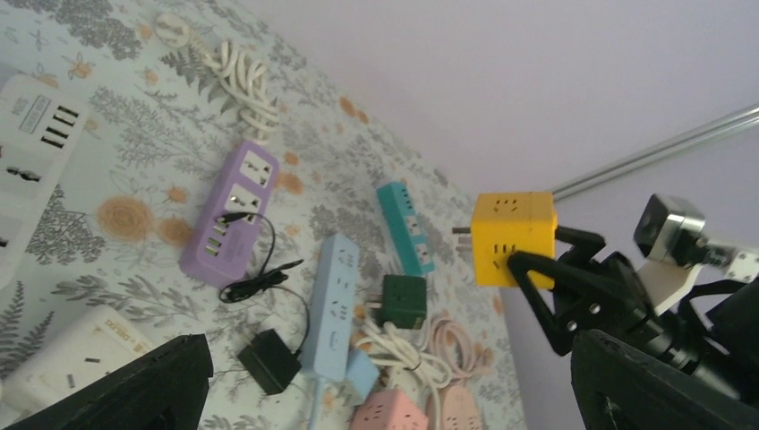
[INFO] width of the black adapter located at column 267, row 358: 5.2 centimetres
[INFO] more remote of the black adapter located at column 267, row 358 and the plug located at column 402, row 304: The plug
